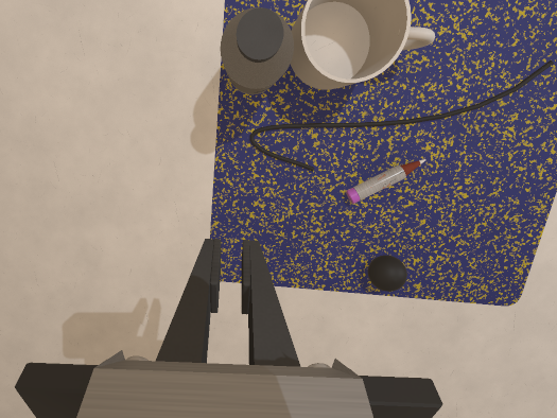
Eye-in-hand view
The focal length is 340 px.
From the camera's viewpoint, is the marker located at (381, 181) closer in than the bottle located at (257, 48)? No
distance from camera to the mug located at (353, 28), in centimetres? Roughly 37.3 centimeters
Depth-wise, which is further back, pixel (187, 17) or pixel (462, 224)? Pixel (462, 224)
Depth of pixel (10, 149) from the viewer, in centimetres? Roughly 36.6 centimeters
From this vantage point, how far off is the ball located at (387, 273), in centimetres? Roughly 41.4 centimeters
